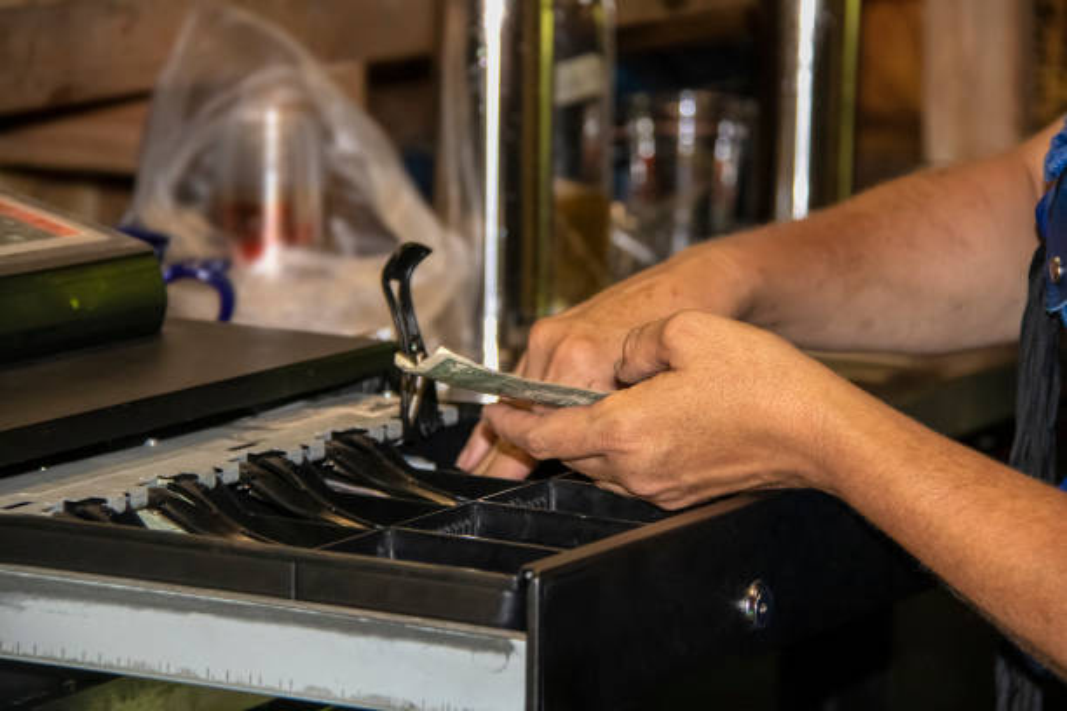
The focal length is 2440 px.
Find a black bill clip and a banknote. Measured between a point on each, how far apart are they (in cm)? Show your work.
Black bill clip: at (410, 342), depth ~ 120.6 cm
Banknote: at (494, 380), depth ~ 111.6 cm
Difference across the image ~ 4.6 cm
Depth difference = 120.6 - 111.6 = 9.0 cm
Straight-line distance = sqrt(difference across the image**2 + depth difference**2) = sqrt(4.6**2 + 9.0**2) = 10.1 cm
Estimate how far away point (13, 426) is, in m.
1.07
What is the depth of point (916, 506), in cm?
110.1
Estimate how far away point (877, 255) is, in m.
1.46
